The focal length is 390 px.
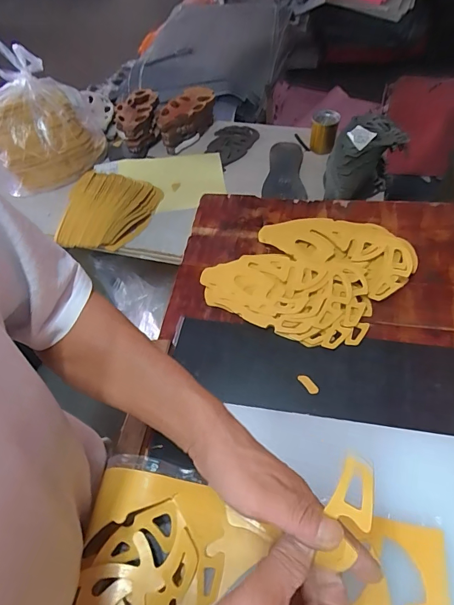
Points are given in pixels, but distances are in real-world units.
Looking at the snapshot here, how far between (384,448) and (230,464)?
302 millimetres

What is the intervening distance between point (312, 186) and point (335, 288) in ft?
1.769

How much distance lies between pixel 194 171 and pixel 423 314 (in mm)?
737

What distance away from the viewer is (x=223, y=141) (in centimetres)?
116.7

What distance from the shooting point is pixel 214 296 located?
65.6cm

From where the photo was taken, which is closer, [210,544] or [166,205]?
[210,544]

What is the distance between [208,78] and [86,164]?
0.868 metres

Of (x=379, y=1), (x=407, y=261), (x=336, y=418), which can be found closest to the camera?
(x=336, y=418)

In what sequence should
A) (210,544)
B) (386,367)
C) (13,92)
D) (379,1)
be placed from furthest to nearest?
1. (379,1)
2. (13,92)
3. (386,367)
4. (210,544)

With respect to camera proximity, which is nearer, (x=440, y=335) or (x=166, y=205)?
(x=440, y=335)

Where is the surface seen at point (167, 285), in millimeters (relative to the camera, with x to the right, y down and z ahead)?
(-198, -56, 1290)

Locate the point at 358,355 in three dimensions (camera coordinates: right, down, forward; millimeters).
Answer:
(197, 79, 577)

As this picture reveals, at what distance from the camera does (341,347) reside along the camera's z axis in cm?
58.5

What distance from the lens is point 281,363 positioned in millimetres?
585

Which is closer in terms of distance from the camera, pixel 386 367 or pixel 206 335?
pixel 386 367

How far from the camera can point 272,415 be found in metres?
0.520

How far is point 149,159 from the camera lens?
109.8cm

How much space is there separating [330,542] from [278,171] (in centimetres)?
89.8

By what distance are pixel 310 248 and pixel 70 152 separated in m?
0.769

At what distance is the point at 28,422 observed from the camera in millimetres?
319

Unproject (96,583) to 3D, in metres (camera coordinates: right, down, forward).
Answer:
(-0.142, 0.307, 0.422)

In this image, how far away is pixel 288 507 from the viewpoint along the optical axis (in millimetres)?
271

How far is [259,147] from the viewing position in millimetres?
1202
